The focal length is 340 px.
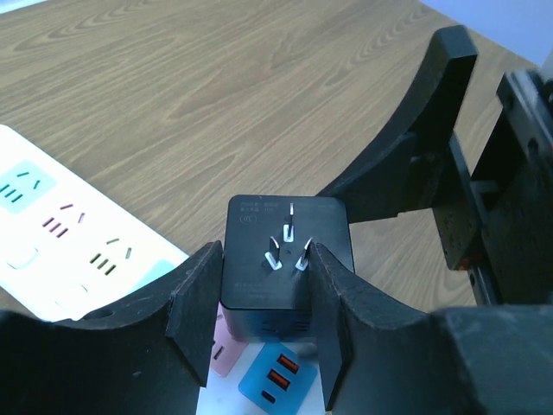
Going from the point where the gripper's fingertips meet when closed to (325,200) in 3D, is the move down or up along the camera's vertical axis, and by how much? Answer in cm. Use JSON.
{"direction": "up", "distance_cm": 2.2}

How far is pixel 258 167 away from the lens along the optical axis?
300mm

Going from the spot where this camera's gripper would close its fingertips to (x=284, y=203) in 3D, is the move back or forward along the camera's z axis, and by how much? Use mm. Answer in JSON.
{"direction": "forward", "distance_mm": 21}

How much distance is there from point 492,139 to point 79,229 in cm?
23.1

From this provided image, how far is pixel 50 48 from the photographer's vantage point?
13.42 inches

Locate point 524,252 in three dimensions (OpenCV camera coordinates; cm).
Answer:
(7.9, 1.3, 10.7)

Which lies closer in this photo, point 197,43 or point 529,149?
point 529,149

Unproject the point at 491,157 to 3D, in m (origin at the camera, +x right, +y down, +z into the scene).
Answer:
(0.085, -0.022, 0.135)

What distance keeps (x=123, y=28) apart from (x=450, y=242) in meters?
0.399

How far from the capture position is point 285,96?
1.162ft

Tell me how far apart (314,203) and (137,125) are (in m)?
0.211

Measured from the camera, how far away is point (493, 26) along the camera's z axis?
1.631ft

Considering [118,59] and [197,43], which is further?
[197,43]

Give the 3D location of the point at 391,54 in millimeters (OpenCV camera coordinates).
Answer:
(143, -199, 425)

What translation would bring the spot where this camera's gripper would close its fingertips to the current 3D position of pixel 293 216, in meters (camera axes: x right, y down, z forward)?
(0.013, -0.014, 0.018)

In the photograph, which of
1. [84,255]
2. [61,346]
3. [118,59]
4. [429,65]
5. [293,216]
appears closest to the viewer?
[61,346]

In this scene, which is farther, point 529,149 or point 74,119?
point 74,119

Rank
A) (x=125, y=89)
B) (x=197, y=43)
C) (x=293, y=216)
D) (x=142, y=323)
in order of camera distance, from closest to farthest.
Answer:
(x=142, y=323) < (x=293, y=216) < (x=125, y=89) < (x=197, y=43)

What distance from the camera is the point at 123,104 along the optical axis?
0.316 meters

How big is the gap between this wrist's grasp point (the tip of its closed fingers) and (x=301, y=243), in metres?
0.019

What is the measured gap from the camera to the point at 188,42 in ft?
1.239

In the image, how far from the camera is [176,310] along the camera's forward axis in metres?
0.085

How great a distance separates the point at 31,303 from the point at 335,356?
0.608 feet

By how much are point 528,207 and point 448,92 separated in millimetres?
52

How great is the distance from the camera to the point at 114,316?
0.235 feet

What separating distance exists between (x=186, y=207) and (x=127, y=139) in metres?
0.088

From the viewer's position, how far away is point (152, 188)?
0.273 metres
